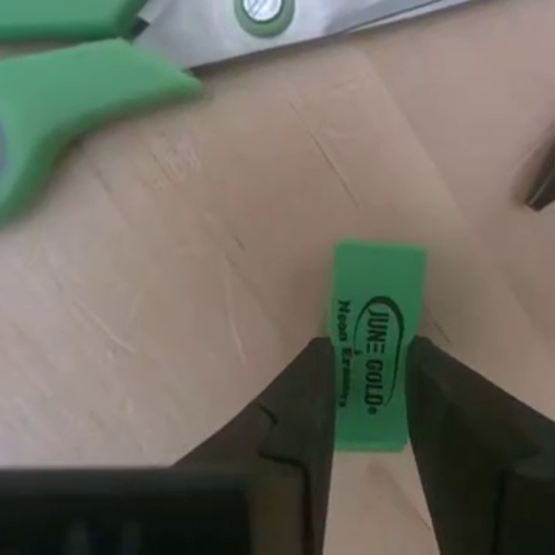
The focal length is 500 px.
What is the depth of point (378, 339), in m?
0.104
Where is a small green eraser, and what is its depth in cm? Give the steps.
Location: (376, 346)
Edge pixels: (360, 451), (382, 244)
Span in the image = √((382 − 360)² + (451 − 244)²) = 208 px
Actual span ≈ 4.4 cm
Depth = focal length × actual span ÷ span in the image = 500 × 4.4 ÷ 208 = 10.6 cm
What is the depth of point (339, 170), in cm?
10.3
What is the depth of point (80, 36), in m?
0.090
